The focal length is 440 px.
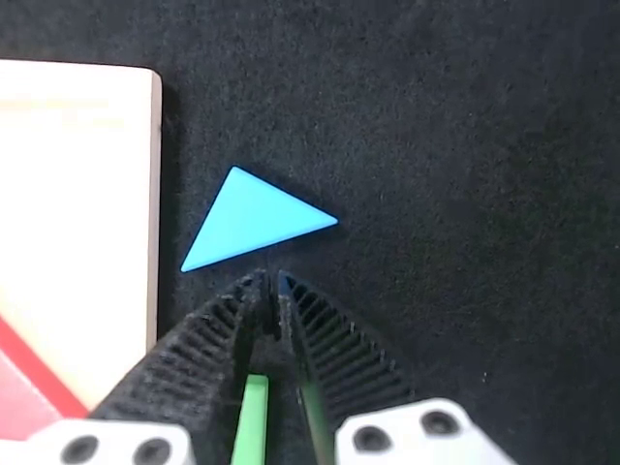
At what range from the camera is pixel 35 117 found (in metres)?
0.131

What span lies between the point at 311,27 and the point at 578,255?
107mm

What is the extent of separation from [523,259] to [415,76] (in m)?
0.065

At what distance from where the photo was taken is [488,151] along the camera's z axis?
0.436ft

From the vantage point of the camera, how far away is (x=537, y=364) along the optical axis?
0.138 meters

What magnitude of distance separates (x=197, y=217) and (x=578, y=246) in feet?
0.386

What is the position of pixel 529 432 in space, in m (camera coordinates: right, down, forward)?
(0.067, 0.063, 0.139)

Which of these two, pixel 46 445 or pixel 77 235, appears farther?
pixel 77 235

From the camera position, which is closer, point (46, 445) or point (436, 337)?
point (46, 445)

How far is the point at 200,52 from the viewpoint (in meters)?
0.131

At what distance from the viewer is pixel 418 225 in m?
0.134

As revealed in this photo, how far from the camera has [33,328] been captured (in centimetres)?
13.6

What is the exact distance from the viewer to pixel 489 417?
139 millimetres

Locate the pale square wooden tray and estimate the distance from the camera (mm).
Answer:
(78,194), 133 mm

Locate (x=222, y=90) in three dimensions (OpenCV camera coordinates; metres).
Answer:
(-0.029, -0.043, 0.131)

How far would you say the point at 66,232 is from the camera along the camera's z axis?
13.4cm

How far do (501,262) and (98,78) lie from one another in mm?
131
